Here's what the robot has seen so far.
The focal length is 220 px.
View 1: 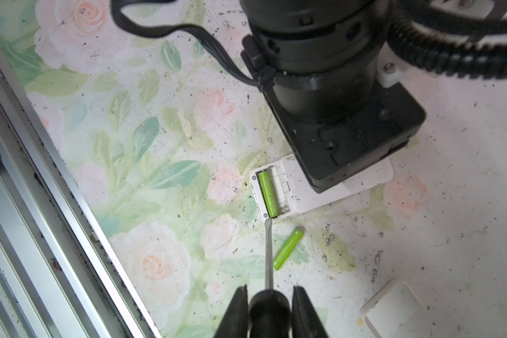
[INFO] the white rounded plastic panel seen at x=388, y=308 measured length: 5.6 cm.
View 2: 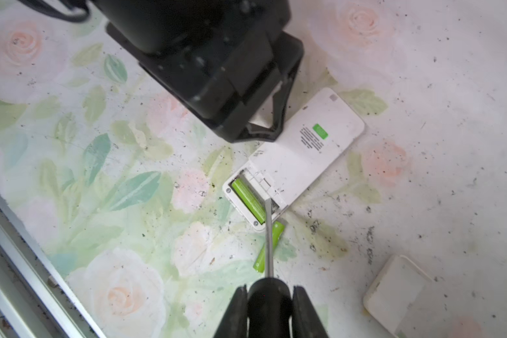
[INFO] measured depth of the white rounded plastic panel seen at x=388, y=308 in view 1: 21.6 cm.
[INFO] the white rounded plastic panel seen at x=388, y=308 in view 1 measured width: 3.9 cm.
